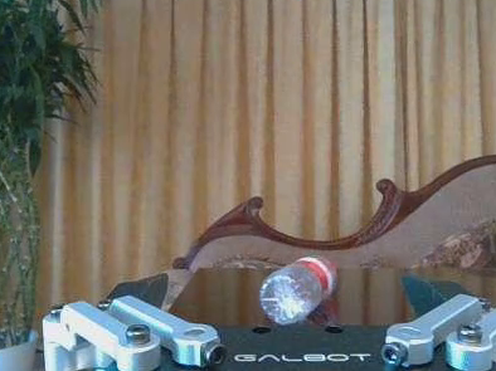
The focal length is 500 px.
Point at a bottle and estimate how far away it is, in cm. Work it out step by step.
Position in the image: (291, 293)
Edges: (280, 269), (315, 306)
Apparent span = sqrt((315 - 280)^2 + (306 - 269)^2) = 51 px
Actual span ≈ 6.1 cm
Distance from the camera = focal length * actual span / apparent span = 500 * 6.1 / 51 = 59.8 cm
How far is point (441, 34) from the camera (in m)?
2.695
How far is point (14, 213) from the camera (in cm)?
200.6
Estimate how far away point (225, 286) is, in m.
0.769
